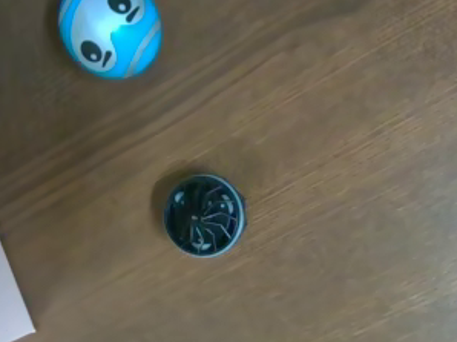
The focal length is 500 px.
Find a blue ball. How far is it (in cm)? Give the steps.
Location: (109, 14)
Endpoints: (59, 25), (160, 25)
Span in pixels = 160 - 59 = 101 px
True span ≈ 5.7 cm
Depth = focal length * true span / span in pixels = 500 * 5.7 / 101 = 28.2 cm
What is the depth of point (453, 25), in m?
0.301
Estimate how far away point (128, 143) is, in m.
0.343
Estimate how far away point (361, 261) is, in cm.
32.5
